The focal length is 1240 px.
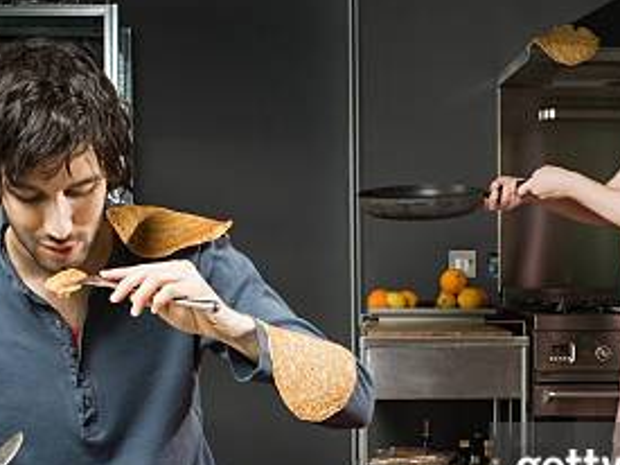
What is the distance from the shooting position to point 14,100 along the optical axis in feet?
6.04

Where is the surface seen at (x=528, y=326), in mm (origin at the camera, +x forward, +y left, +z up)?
(3922, -698, -298)

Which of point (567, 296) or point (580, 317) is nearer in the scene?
point (580, 317)

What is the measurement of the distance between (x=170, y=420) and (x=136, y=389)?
0.07 metres

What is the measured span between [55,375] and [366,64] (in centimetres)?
277

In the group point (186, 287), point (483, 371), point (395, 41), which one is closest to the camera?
point (186, 287)

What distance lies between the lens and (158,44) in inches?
206

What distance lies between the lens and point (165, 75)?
17.1 feet

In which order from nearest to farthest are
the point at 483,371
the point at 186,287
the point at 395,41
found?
1. the point at 186,287
2. the point at 483,371
3. the point at 395,41

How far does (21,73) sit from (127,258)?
0.33 metres

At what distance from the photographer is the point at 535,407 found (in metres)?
3.82

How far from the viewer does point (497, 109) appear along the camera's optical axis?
177 inches

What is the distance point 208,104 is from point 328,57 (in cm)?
54

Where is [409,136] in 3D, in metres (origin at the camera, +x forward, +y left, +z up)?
(4.50, -0.36, 0.34)

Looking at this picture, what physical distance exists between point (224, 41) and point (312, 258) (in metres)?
0.97

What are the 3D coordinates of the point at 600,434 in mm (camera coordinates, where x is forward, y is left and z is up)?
(3869, -923, -639)

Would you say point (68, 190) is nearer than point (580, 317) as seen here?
Yes

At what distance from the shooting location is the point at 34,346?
1.90 m

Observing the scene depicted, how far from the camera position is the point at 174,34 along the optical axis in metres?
5.23

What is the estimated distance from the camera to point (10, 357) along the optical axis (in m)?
1.89

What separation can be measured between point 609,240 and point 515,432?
104 centimetres

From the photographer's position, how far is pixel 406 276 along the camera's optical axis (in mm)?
4528

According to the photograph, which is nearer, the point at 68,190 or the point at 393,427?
the point at 68,190
